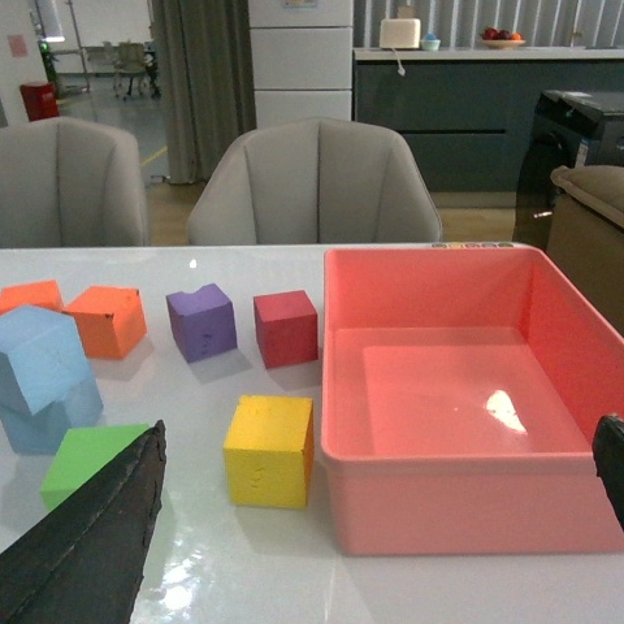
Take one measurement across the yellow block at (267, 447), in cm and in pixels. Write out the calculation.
Physical span ~ 8.6 cm
Endpoints: (267, 395), (267, 506)
Span in the image = 506 - 395 = 111 px
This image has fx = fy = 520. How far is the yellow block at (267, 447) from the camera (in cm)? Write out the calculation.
Distance = focal length * physical span / span in the image = 520 * 8.6 / 111 = 40.3 cm
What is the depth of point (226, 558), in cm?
37.2
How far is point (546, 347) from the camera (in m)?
0.547
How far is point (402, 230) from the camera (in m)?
0.981
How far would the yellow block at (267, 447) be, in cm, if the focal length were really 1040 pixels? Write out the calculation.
Distance = focal length * physical span / span in the image = 1040 * 8.6 / 111 = 80.6 cm
